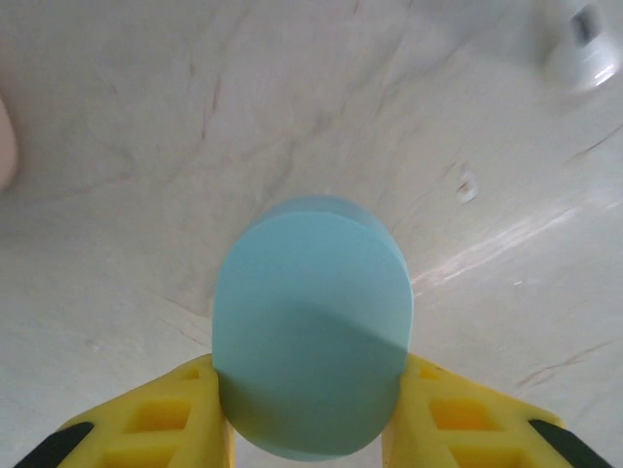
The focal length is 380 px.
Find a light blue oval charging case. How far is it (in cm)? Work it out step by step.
Pixel: (314, 297)
Edges: (214, 318), (409, 338)
Size in the image = √((409 − 214)² + (338 − 318)²) = 196 px
Real size ≈ 3.9 cm
Depth = focal length × real size ÷ size in the image = 380 × 3.9 ÷ 196 = 7.6 cm
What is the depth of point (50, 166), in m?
0.12
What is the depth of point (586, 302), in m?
0.12
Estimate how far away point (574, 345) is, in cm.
12.6
